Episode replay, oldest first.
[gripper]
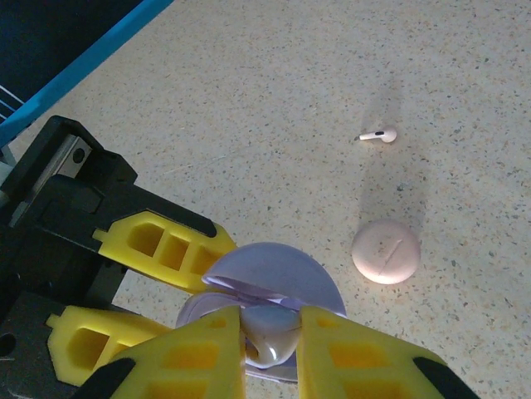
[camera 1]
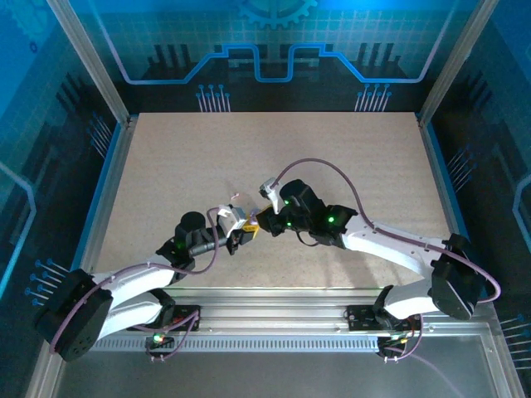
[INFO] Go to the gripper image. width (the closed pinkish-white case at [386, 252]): 5 centimeters
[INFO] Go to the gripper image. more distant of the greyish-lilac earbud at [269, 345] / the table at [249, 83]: the table
